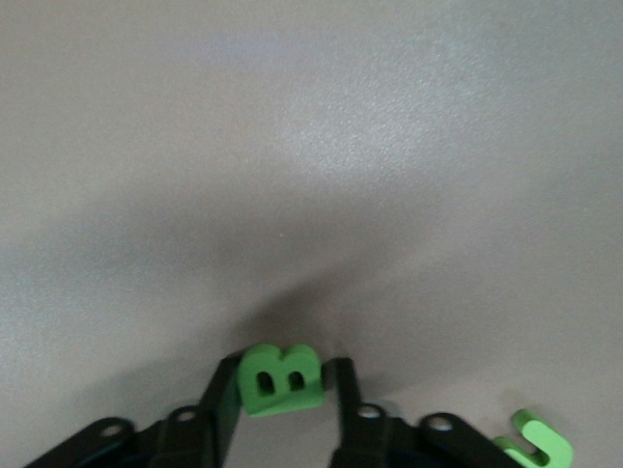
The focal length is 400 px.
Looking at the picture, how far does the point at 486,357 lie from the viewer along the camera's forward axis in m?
0.152

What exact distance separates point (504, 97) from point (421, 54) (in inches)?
1.29

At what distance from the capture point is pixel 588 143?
14.1cm

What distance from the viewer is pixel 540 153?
142mm

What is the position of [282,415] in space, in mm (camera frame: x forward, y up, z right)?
(156, -71, -11)

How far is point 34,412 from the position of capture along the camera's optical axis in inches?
6.14

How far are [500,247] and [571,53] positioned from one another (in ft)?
0.234

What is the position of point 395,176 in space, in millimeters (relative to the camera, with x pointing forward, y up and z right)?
(143, 20, 30)

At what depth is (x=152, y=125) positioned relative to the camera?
14.1 centimetres

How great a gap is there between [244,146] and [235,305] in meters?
0.058

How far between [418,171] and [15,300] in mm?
157

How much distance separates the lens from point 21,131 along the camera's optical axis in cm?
14.1

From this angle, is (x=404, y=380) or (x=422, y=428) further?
(x=404, y=380)

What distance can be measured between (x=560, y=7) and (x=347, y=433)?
0.502 feet

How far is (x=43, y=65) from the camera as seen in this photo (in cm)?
13.8

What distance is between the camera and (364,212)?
0.145 meters

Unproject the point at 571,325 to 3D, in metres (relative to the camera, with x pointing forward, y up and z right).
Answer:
(0.150, -0.035, 0.099)

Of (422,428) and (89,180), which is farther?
(89,180)

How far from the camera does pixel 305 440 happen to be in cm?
15.7

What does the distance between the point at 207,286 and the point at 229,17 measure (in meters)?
0.095
